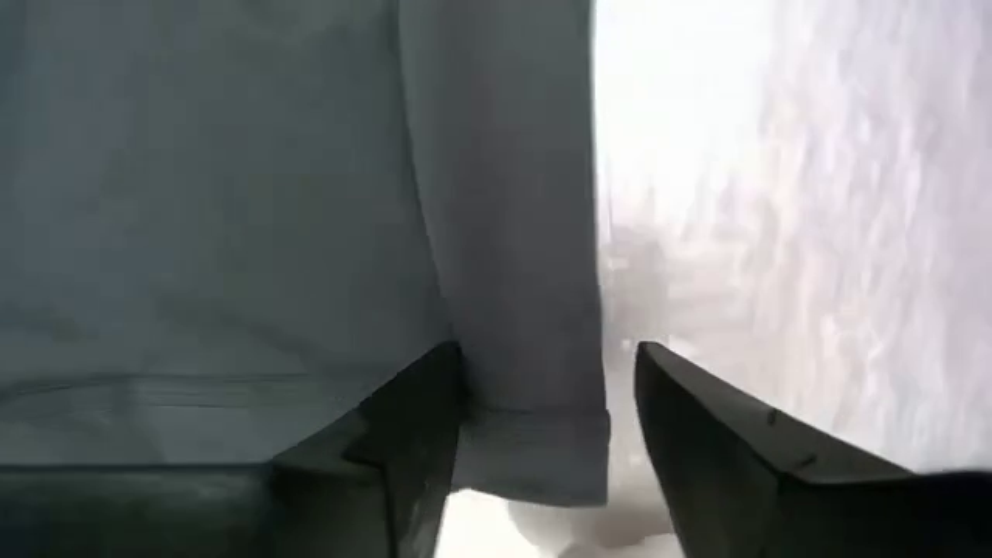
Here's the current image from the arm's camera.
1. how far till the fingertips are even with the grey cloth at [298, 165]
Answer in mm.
Approximately 11 mm.
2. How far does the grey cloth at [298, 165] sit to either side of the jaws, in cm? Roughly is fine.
5 cm left, roughly.
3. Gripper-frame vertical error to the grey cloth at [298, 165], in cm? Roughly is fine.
It's 4 cm up in the gripper's frame.
